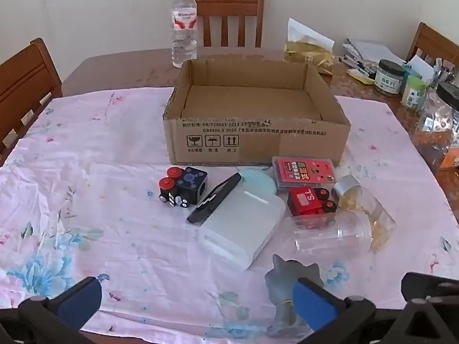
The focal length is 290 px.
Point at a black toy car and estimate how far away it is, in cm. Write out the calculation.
Position in the image: (181, 186)
Endpoints: (179, 205), (185, 168)
Size in pixels = √((185 - 179)² + (205 - 168)²) = 37 px
Actual size ≈ 4.8 cm
Distance from the camera = focal length × actual size / size in pixels = 290 × 4.8 / 37 = 37.6 cm
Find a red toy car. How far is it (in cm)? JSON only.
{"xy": [310, 202], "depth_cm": 32.4}
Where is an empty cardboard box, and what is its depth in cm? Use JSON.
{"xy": [256, 135], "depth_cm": 36.6}
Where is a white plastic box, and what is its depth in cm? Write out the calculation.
Position in the image: (240, 228)
Endpoints: (219, 256), (263, 190)
Size in pixels = √((263 - 219)² + (256 - 190)²) = 79 px
Actual size ≈ 8.6 cm
Distance from the camera = focal length × actual size / size in pixels = 290 × 8.6 / 79 = 31.6 cm
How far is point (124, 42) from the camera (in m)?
1.304
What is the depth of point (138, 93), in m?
0.566
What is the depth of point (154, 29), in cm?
125.6
